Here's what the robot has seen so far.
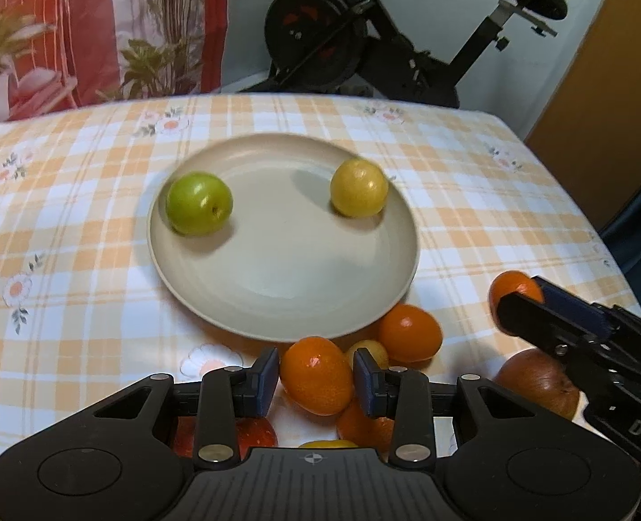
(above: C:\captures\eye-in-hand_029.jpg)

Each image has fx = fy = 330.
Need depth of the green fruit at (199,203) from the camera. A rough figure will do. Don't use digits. Two hundred seven millimetres.
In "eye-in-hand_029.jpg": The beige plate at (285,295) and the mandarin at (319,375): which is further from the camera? The beige plate.
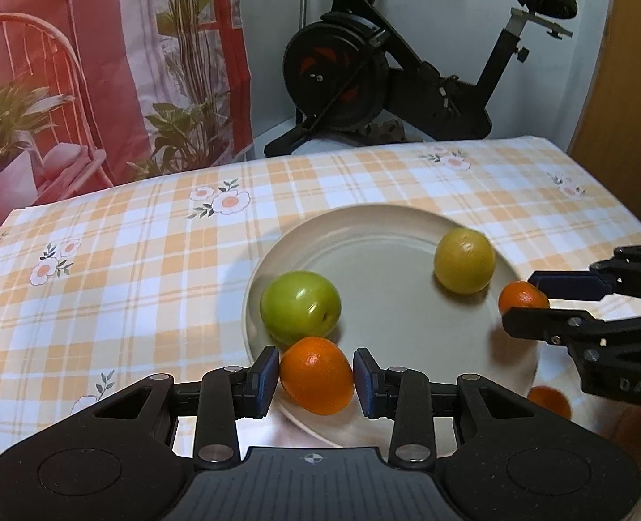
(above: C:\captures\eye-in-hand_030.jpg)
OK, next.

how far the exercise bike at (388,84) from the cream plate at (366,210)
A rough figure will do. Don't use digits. One thousand fifty-one millimetres.
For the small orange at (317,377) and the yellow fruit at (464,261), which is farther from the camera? The yellow fruit.
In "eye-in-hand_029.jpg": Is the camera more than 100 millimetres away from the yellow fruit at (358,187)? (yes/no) Yes.
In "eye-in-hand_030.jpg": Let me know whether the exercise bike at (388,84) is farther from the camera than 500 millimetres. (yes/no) Yes.
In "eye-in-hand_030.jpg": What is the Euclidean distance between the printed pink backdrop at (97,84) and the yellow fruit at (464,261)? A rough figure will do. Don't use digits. Six hundred twenty-six millimetres.
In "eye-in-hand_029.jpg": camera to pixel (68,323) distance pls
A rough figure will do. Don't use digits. One hundred seventy-seven millimetres.
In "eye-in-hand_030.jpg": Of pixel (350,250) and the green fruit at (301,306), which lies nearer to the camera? The green fruit at (301,306).
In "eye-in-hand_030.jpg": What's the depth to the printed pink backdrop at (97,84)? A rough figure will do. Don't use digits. Four hundred thirty-seven millimetres.
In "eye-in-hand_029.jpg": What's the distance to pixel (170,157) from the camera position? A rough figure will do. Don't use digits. Two hundred eighty-seven millimetres.
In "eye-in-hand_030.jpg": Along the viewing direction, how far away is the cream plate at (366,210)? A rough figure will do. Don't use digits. Two hundred sixty-six millimetres.
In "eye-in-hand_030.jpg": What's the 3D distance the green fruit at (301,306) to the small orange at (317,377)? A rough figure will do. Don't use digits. Fifty-two millimetres.
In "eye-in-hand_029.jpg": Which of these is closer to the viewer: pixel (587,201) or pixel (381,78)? Pixel (587,201).
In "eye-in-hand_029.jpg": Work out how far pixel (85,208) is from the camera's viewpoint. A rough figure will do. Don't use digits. Two hundred thirty-three millimetres.
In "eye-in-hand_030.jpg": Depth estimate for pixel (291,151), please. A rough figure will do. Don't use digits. One thousand three hundred thirty millimetres.
